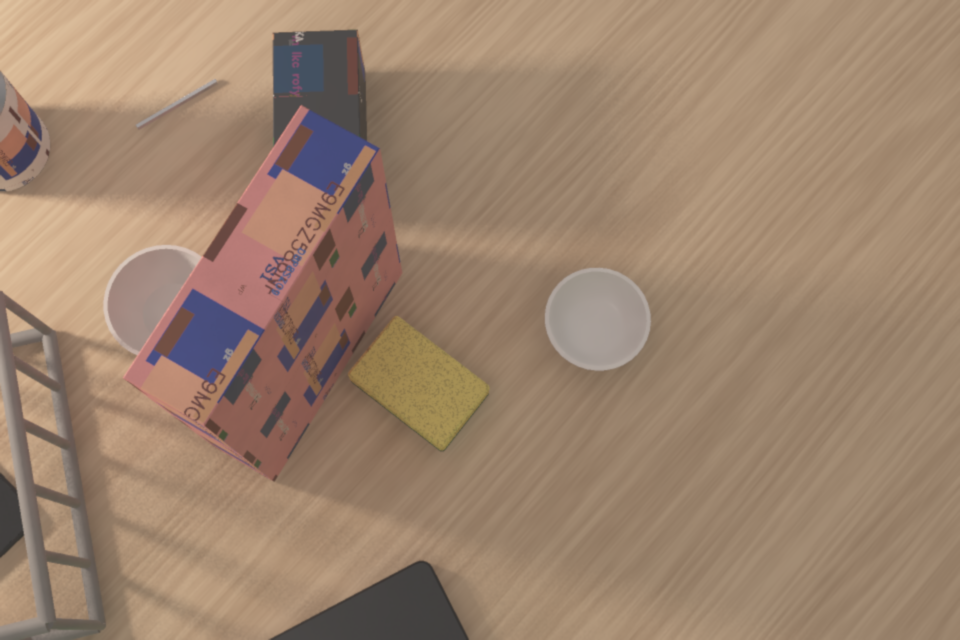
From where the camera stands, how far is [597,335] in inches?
39.10

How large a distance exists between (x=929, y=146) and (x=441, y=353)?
1.416 feet

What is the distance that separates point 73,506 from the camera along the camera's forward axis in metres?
0.94

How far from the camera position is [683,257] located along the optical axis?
1.01 metres

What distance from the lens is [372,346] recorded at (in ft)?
3.18

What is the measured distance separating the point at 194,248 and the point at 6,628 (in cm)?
32.8

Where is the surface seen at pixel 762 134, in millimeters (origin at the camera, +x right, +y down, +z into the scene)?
(229, -150, 1039)

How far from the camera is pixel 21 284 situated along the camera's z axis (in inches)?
39.48

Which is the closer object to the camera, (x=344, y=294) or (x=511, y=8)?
(x=344, y=294)

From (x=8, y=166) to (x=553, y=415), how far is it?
0.46 meters

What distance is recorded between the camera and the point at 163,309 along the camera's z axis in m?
0.99

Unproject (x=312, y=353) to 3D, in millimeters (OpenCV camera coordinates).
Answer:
(-113, 23, 863)

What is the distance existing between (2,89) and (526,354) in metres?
0.43

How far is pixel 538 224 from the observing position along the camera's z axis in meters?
1.02

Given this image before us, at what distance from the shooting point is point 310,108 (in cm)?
95.8

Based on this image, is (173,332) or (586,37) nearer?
(173,332)

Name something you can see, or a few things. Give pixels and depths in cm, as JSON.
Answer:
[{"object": "sponge", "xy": [419, 383], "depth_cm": 96.2}]

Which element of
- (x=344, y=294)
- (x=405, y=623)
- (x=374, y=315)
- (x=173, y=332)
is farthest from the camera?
(x=374, y=315)
